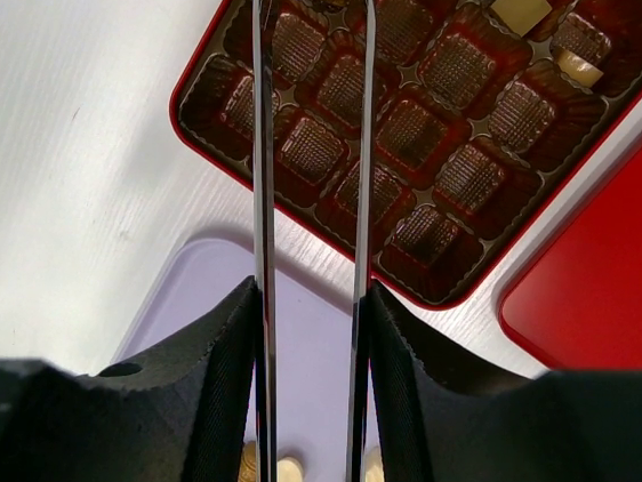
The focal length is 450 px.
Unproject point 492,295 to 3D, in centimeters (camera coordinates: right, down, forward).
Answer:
(10.9, 3.5, 28.5)

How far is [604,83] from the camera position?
0.707ft

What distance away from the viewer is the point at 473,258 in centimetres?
23.5

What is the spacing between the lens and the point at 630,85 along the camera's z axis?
0.201 metres

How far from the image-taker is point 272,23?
0.821 feet

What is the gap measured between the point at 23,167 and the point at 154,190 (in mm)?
95

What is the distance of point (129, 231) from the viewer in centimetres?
30.4

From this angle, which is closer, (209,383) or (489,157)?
(209,383)

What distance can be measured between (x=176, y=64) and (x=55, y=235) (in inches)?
5.88

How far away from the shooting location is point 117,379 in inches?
2.65

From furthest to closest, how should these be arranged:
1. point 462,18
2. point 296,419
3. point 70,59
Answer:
point 296,419 → point 70,59 → point 462,18

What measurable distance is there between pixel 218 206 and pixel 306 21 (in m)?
0.125

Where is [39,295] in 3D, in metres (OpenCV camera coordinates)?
(-0.207, 0.040, 0.327)

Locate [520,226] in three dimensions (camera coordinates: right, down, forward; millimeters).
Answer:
(97, -7, 218)

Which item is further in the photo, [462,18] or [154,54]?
[154,54]

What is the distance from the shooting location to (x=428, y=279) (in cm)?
26.4

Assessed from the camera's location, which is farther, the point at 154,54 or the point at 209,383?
the point at 154,54

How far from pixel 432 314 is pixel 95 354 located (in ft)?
0.815

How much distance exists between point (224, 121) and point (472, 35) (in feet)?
0.487

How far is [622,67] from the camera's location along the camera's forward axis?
0.215 meters

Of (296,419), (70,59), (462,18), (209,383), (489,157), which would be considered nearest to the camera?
(209,383)

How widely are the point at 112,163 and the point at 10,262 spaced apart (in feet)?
0.374

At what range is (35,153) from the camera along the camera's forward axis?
29.8 centimetres
